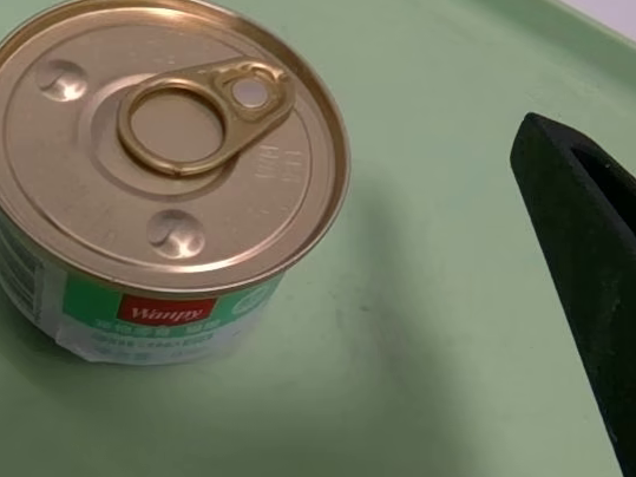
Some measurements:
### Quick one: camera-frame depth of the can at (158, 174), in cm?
about 12 centimetres

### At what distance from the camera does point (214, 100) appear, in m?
about 0.13 metres

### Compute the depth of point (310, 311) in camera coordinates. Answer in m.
about 0.16 metres

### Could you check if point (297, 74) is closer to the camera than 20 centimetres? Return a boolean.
true

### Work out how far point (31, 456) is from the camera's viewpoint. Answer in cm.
about 13 centimetres

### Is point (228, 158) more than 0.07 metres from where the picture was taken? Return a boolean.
true

